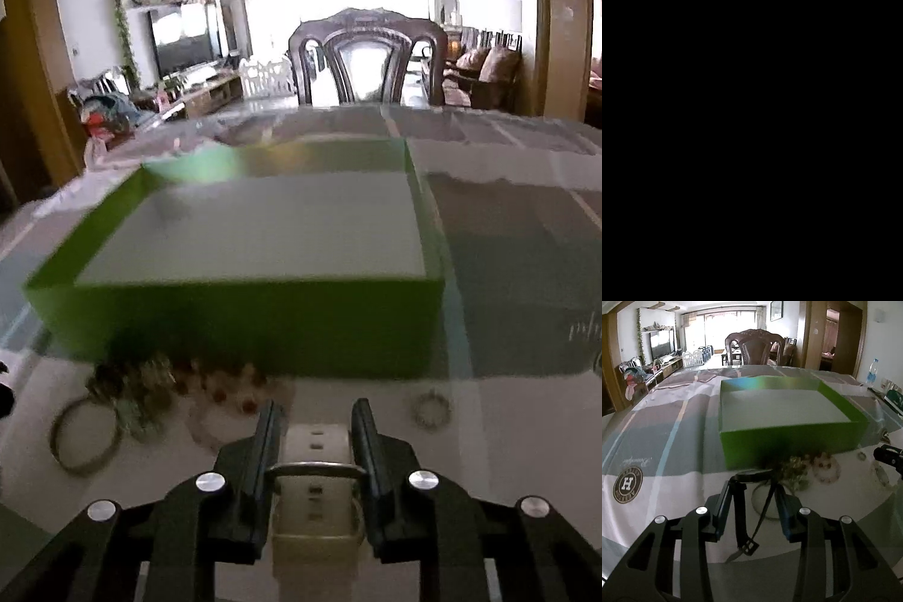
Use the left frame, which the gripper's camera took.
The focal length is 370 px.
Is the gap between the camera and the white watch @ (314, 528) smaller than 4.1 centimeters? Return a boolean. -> False
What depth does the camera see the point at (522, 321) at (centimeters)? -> 22.5 centimeters.
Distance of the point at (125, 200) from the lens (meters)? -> 0.334 meters.
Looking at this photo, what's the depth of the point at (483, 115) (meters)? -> 0.593 meters.
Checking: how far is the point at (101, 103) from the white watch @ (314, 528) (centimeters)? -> 339.6 centimeters.
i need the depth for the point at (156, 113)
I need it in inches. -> 114.4 inches.
